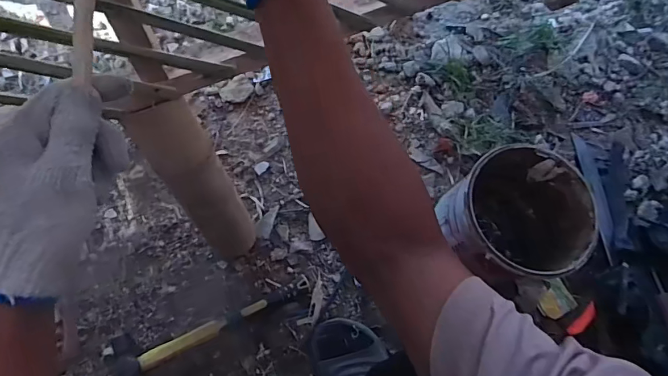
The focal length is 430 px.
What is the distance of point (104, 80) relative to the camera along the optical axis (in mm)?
298

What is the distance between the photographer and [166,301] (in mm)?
715

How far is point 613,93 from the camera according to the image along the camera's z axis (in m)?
0.884

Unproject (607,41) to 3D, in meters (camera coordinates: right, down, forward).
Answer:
(0.567, -0.306, 0.911)

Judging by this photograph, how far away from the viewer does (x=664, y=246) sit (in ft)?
2.329

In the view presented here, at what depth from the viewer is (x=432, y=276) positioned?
0.315m

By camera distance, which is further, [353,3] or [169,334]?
[169,334]

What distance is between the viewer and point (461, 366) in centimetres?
26.8

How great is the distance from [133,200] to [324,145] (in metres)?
0.563

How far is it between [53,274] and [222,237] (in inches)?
15.98

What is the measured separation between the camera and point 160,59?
44.3cm

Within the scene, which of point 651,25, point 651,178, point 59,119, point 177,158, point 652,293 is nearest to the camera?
point 59,119

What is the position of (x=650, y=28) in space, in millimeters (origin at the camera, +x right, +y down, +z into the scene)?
(668, -341, 929)

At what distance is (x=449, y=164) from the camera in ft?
2.637

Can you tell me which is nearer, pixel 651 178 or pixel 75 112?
pixel 75 112

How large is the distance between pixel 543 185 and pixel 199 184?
558 mm

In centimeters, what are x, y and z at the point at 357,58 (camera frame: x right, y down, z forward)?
(4.4, -25.8, 85.1)

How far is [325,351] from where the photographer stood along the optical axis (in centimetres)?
70.0

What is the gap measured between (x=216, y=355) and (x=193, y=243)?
186mm

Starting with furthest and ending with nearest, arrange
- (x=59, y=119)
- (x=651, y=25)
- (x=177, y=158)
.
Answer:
(x=651, y=25) > (x=177, y=158) > (x=59, y=119)

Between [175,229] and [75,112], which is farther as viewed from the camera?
[175,229]

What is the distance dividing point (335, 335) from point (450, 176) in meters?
0.346

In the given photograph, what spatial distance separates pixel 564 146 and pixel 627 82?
21.9 cm
